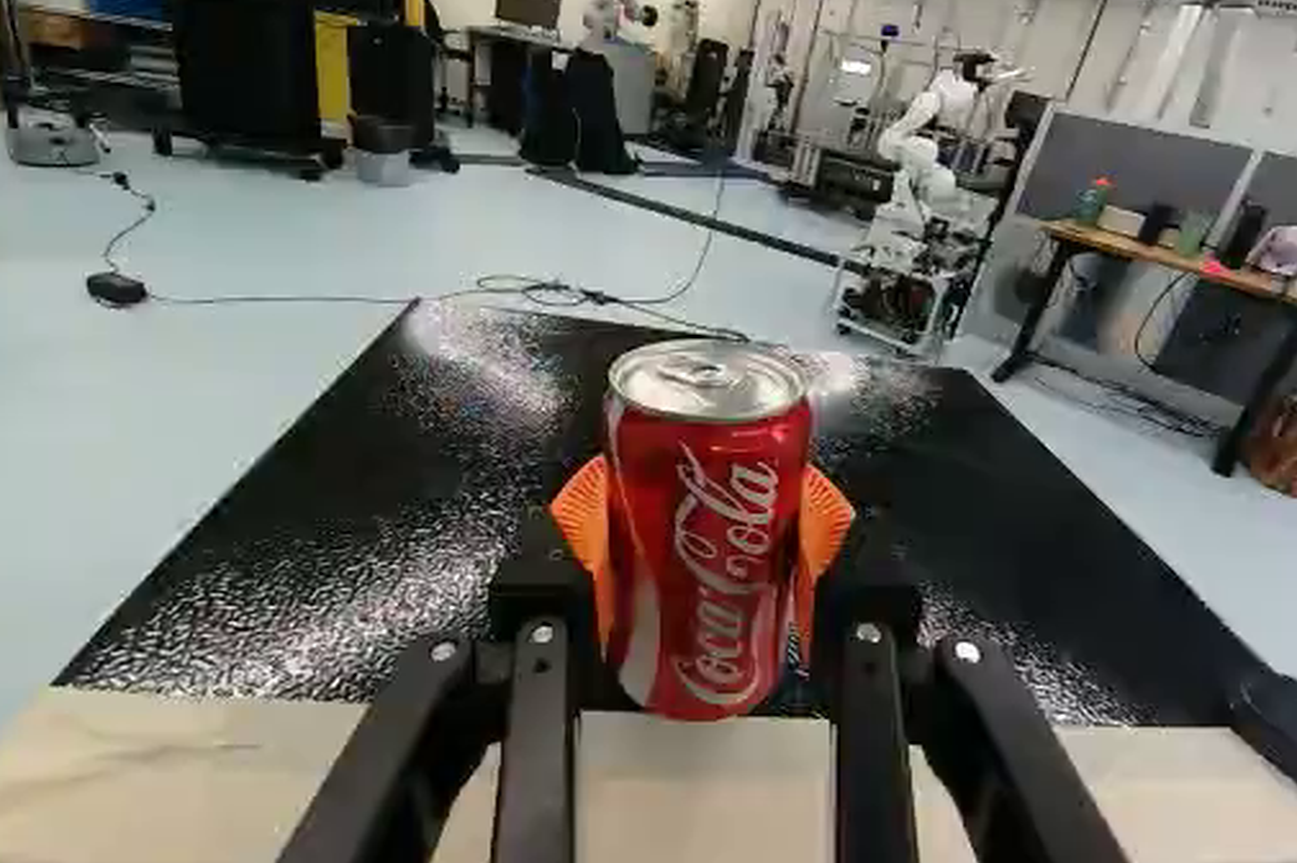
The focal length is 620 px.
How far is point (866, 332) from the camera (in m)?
2.84
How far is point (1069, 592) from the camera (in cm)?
30.7
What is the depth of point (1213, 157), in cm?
255.3
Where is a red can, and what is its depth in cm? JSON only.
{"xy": [705, 417], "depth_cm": 15.3}
